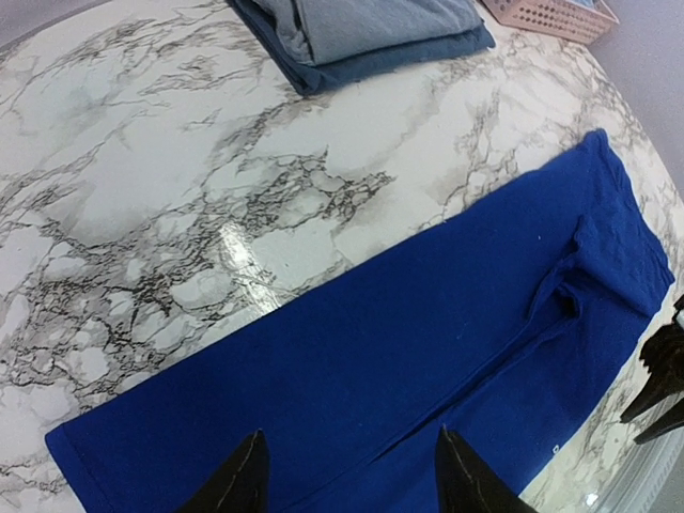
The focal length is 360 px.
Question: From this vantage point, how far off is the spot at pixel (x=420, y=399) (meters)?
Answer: 0.230 m

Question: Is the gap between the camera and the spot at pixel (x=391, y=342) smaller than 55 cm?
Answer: yep

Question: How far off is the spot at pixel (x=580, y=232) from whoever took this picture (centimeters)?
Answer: 30.0 cm

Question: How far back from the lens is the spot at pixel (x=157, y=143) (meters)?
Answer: 0.231 m

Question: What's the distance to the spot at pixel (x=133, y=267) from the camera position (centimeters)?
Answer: 20.7 cm

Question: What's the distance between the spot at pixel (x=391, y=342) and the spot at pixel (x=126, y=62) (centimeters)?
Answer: 31.7 cm

